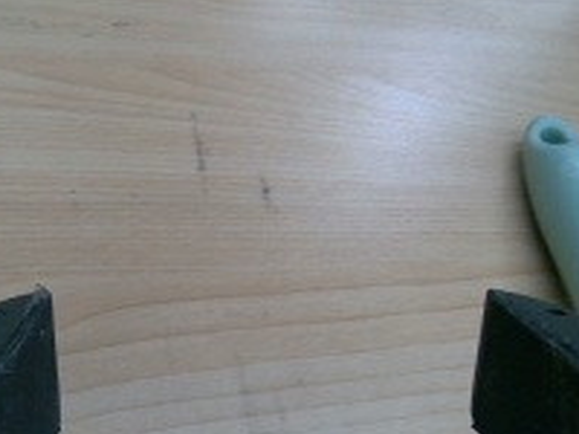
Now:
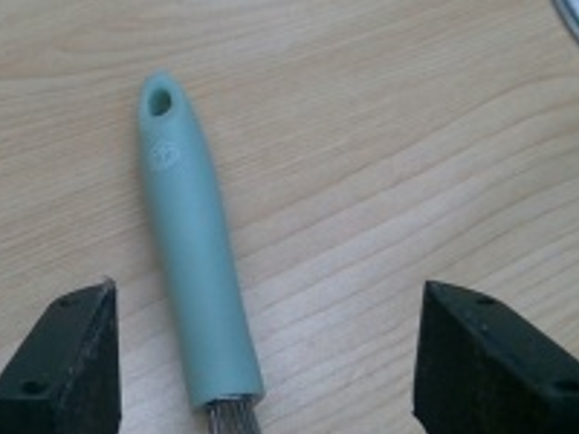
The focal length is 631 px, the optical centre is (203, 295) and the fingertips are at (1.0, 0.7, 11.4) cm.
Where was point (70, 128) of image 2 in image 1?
[448, 139]
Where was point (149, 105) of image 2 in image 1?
[541, 136]
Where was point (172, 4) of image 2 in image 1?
[536, 83]
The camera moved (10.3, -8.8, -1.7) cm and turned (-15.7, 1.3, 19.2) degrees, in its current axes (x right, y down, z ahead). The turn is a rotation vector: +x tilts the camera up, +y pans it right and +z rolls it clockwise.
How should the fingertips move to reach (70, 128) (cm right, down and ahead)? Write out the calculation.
In image 1: (448, 139)
Lens distortion: small
Without the rotation = (448, 139) rotated by (15.7, -1.3, -19.2) degrees = (359, -141)
Shift in x = 359 - 70 = 289 px
Pixels from centre = 359 - 203 = 156 px
Depth = (focal length · move right - pixels from centre · move ahead) / shift = (631 · 10.3 - 156 · (-1.7)) / 289 = (6499.3 - (-265.2)) / 289 = 6764.5 / 289 = 23.4 cm
Right of the camera = (x - centre x) · depth / focal length = (70 - 203) · 23.4 / 631 = -4.9 cm
Down from the camera = (y - centre y) · depth / focal length = (128 - 295) · 23.4 / 631 = -6.2 cm
From the fingertips = (right, down, depth) - fingertips = (-4.9, -6.2, 23.4) - (1.0, 0.7, 11.4) = (-5.9, -6.9, 12.0) cm
Is that point where the fingertips would close? no
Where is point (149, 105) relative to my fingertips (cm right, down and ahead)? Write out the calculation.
In image 1: (541, 136)
Lens distortion: small
Without the rotation = (541, 136) rotated by (15.7, -1.3, -19.2) degrees = (459, -181)
Shift in x = 459 - 149 = 310 px
Pixels from centre = 459 - 203 = 256 px
Depth = (focal length · move right - pixels from centre · move ahead) / shift = (631 · 10.3 - 256 · (-1.7)) / 310 = (6499.3 - (-435.2)) / 310 = 6934.5 / 310 = 22.4 cm
Right of the camera = (x - centre x) · depth / focal length = (149 - 203) · 22.4 / 631 = -1.9 cm
Down from the camera = (y - centre y) · depth / focal length = (105 - 295) · 22.4 / 631 = -6.7 cm
From the fingertips = (right, down, depth) - fingertips = (-1.9, -6.7, 22.4) - (1.0, 0.7, 11.4) = (-2.9, -7.4, 11.0) cm
Is that point where the fingertips would close? no
